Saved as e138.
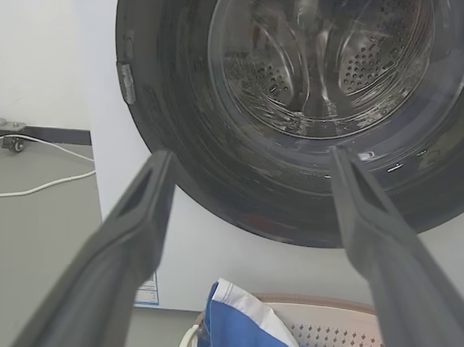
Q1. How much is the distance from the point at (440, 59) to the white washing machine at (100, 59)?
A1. 40.8cm

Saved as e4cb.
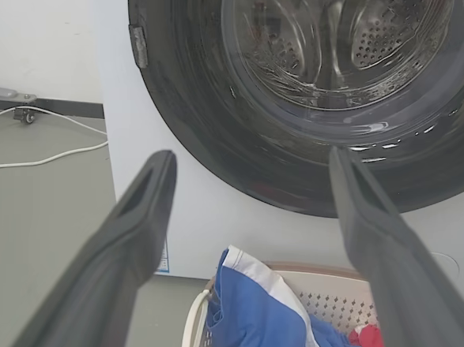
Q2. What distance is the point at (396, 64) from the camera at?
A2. 47.6cm

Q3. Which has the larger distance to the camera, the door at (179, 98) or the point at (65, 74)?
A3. the point at (65, 74)

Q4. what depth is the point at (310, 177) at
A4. 49.9cm

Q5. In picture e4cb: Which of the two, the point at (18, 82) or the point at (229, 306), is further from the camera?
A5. the point at (18, 82)

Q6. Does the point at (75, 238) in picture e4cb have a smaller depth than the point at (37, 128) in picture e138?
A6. yes

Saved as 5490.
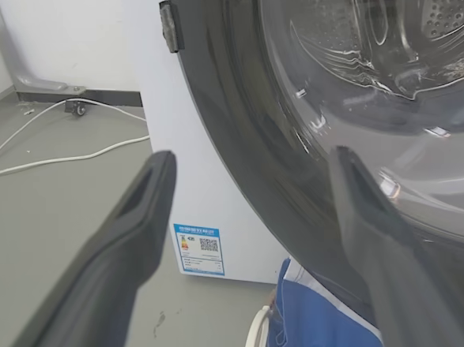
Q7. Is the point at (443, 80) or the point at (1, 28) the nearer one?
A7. the point at (443, 80)

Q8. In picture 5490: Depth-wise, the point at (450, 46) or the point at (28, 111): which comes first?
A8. the point at (450, 46)

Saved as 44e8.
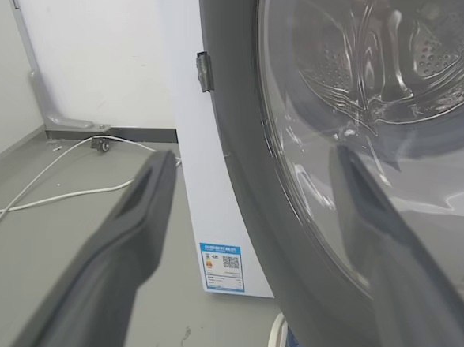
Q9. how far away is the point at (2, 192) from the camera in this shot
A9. 114.1cm

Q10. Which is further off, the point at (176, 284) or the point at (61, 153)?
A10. the point at (61, 153)

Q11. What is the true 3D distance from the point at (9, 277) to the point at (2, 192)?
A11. 37.3cm

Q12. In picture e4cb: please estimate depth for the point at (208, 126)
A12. 48.0cm

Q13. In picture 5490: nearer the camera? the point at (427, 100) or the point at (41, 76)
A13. the point at (427, 100)

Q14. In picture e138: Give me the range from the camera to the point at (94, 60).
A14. 46.7cm

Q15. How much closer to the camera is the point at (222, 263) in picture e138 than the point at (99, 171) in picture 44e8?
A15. 54.8cm

